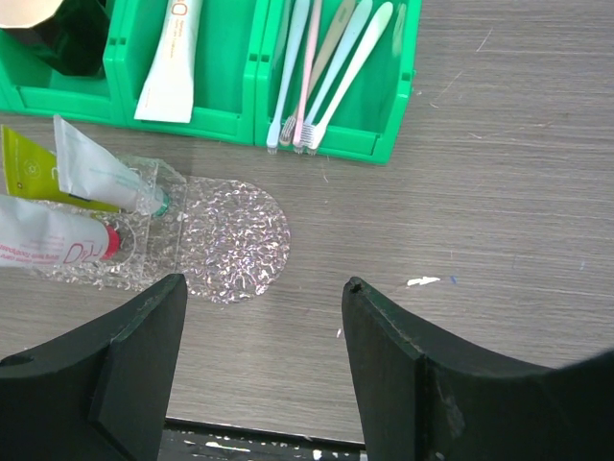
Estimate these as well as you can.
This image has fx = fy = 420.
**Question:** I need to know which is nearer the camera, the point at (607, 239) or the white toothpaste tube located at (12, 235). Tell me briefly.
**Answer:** the white toothpaste tube located at (12, 235)

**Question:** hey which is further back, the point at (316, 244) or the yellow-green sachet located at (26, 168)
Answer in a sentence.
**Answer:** The point at (316, 244) is more distant.

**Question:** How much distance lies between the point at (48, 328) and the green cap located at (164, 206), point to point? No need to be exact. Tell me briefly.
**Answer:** Just about 172 millimeters.

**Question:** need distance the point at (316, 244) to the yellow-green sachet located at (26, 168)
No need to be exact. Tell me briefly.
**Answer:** Roughly 244 millimeters.

